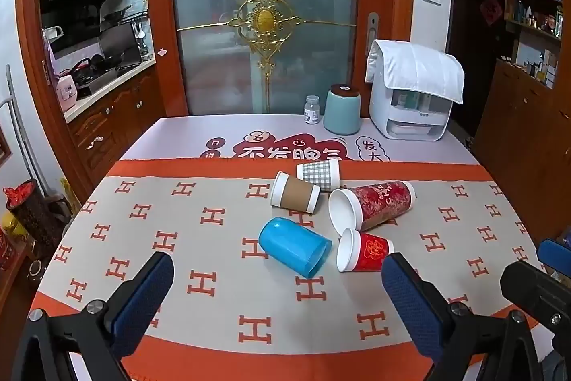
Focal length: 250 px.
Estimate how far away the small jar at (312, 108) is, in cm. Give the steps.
Physical span: about 9.3 cm
Endpoints: (312, 95), (312, 124)
Span in pixels = 124 - 95 = 29 px
Distance from the camera = focal length * physical span / span in pixels = 250 * 9.3 / 29 = 80.2 cm
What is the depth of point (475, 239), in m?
0.405
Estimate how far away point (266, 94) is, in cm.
86.6
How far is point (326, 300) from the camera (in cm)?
34.8
